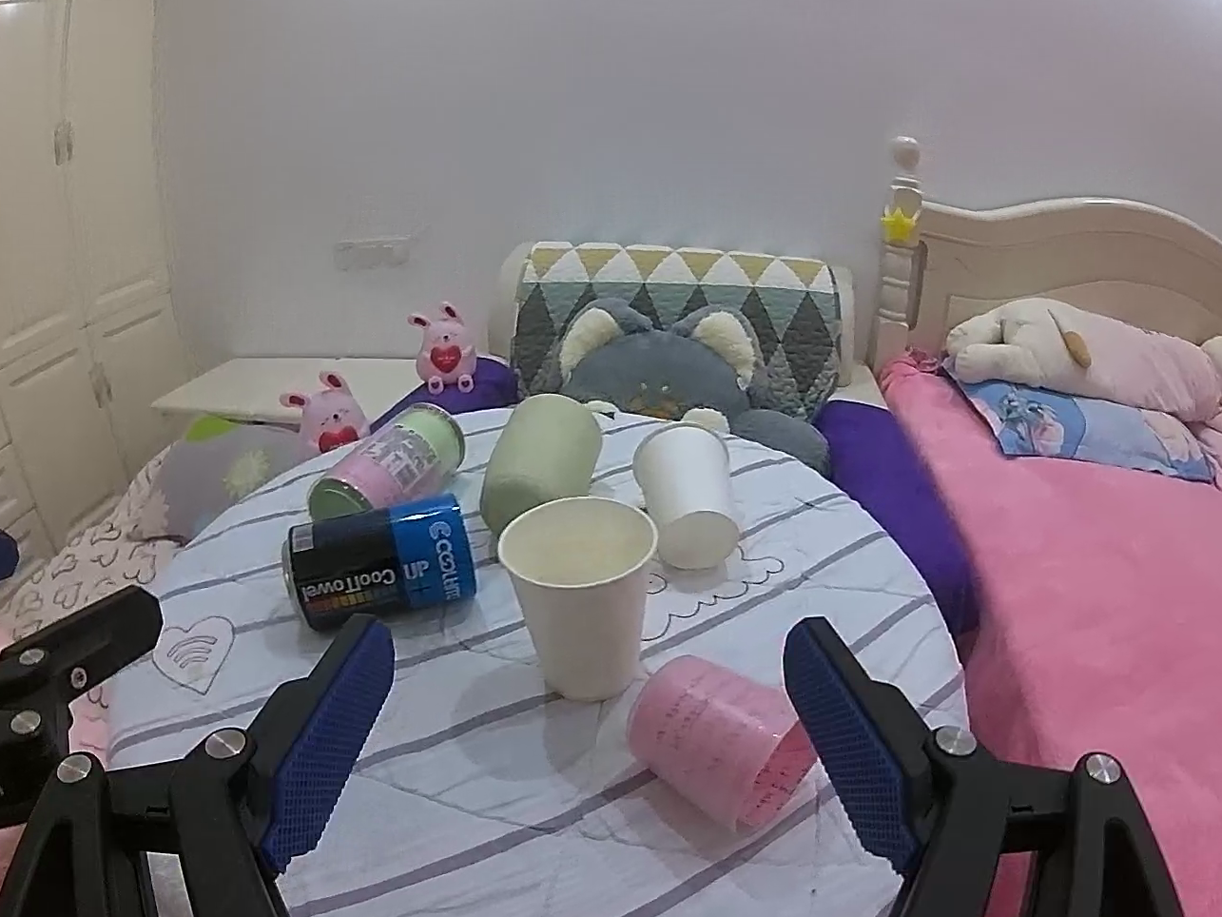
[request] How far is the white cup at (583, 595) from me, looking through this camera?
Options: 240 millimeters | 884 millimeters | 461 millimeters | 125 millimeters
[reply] 240 millimeters
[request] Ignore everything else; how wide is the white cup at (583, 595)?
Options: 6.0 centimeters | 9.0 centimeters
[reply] 6.0 centimeters
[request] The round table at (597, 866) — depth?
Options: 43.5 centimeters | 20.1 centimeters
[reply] 20.1 centimeters
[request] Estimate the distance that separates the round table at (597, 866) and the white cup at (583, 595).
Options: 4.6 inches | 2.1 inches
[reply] 4.6 inches
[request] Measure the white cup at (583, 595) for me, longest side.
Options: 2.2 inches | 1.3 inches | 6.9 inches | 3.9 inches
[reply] 3.9 inches
